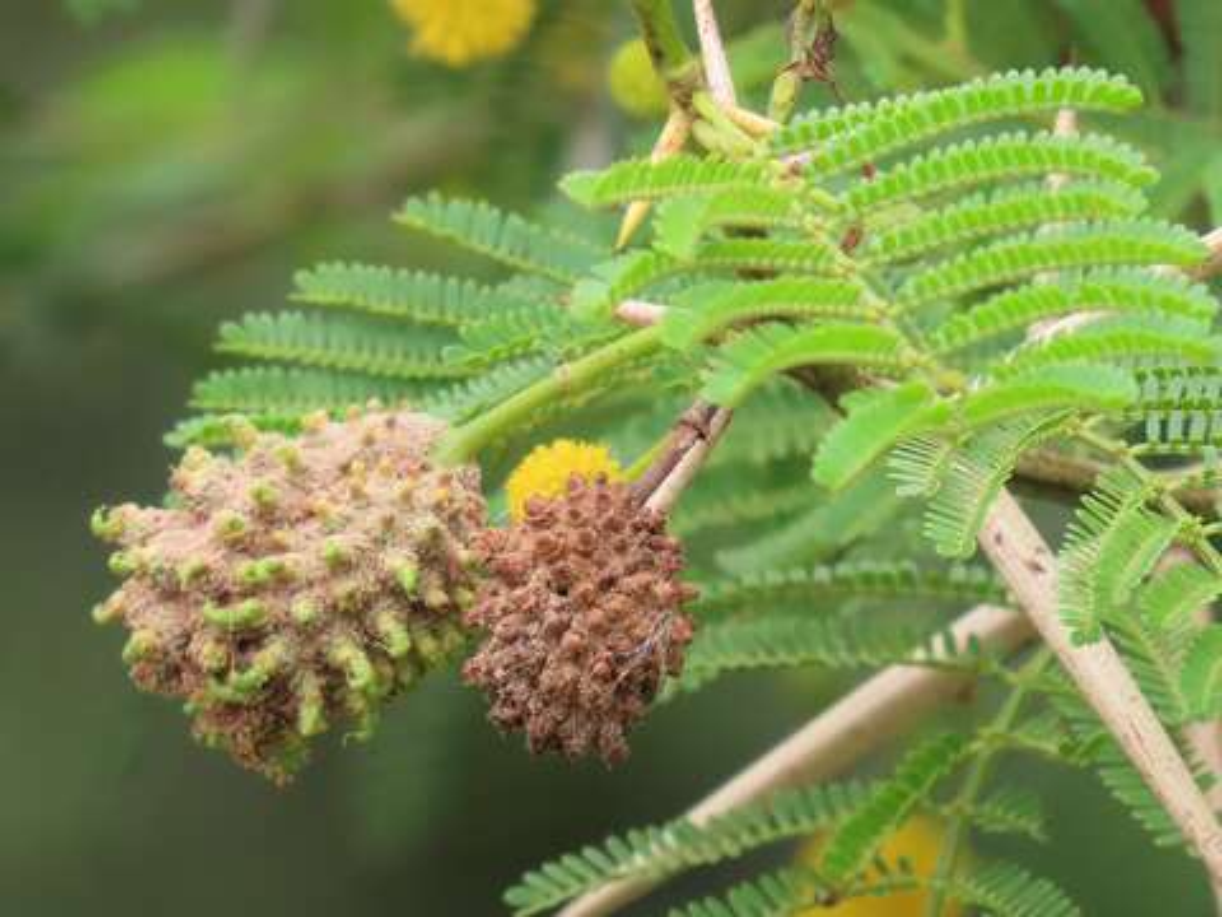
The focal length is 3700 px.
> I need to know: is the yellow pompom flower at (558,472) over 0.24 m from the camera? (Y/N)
Y
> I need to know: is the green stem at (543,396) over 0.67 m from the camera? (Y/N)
N
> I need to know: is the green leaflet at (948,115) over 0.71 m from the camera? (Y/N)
N
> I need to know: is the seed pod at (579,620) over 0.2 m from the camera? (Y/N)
Y
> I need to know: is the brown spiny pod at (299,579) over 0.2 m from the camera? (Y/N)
Y
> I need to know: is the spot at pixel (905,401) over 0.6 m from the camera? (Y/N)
N
